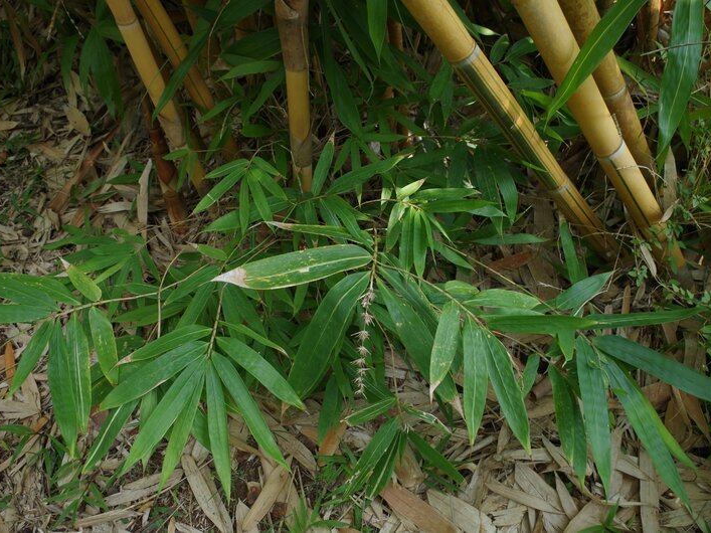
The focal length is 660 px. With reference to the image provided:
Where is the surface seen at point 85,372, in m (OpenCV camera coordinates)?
(-0.30, 0.12, 0.74)

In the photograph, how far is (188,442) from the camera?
1.28 m

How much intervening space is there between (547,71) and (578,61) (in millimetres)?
691

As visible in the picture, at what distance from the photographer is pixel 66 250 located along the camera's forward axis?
151cm

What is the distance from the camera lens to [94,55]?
1253 millimetres

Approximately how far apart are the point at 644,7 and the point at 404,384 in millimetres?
764

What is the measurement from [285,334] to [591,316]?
49 cm

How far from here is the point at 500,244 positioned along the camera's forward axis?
3.82 ft

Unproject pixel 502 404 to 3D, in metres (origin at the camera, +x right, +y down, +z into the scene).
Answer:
(0.16, 0.15, 0.72)

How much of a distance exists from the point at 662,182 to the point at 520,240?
0.80 ft

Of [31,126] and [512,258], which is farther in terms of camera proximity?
[31,126]

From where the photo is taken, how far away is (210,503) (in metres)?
1.24

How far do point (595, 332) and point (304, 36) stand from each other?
615 millimetres

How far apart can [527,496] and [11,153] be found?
139 cm

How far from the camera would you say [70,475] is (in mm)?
1293

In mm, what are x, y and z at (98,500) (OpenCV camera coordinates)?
(-492, 447, 1250)

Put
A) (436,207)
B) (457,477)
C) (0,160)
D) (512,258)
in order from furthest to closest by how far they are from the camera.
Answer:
(0,160) > (512,258) > (457,477) > (436,207)

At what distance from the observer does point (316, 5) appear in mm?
1135

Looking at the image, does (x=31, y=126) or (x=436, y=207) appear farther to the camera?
(x=31, y=126)

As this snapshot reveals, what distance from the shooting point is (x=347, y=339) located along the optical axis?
1.09 meters

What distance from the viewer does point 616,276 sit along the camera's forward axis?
1221mm

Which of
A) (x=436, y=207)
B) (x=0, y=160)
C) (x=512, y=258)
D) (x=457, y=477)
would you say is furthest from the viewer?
(x=0, y=160)

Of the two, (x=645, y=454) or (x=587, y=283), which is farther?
(x=645, y=454)
